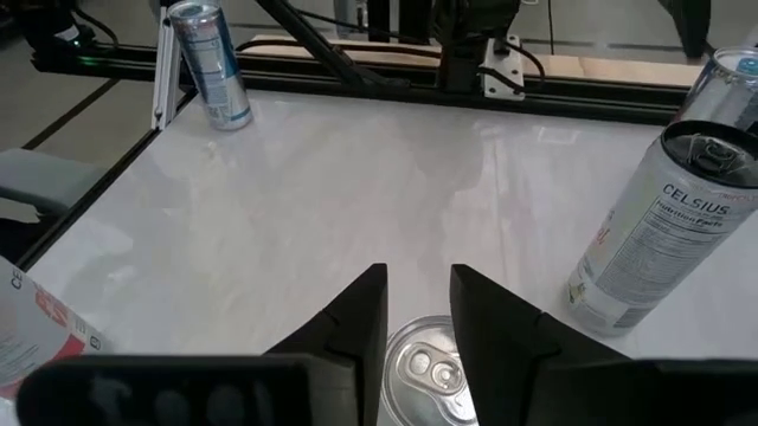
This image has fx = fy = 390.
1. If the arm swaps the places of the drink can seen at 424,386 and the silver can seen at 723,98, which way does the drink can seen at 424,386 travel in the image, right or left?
right
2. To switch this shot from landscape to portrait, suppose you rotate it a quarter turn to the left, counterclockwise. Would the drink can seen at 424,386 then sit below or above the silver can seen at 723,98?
below
